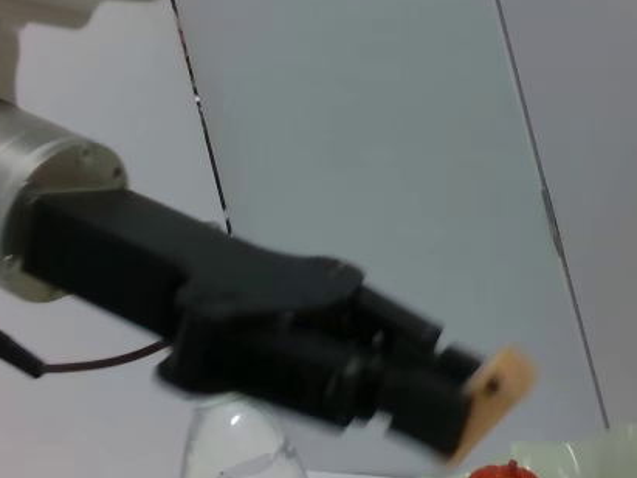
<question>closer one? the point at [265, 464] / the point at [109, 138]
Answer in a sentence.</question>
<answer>Between the point at [109, 138] and the point at [265, 464], the nearer to the camera turns out to be the point at [265, 464].</answer>
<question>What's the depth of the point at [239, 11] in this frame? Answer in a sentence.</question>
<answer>The depth at the point at [239, 11] is 885 millimetres.</answer>
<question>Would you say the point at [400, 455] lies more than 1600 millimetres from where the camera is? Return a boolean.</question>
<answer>False</answer>
